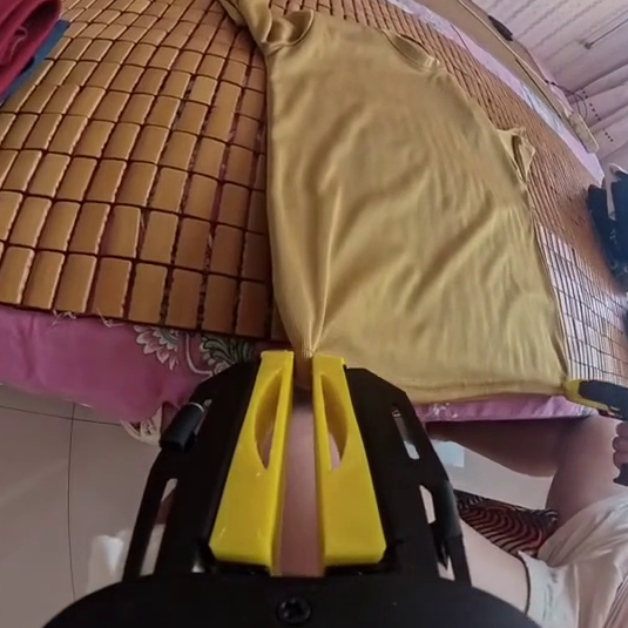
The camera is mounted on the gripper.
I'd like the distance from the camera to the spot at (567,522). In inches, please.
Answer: 13.2 in.
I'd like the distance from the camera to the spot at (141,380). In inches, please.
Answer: 8.1 in.
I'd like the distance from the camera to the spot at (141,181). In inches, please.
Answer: 8.5 in.
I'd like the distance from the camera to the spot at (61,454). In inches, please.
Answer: 20.9 in.
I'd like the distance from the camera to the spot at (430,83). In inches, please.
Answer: 18.2 in.
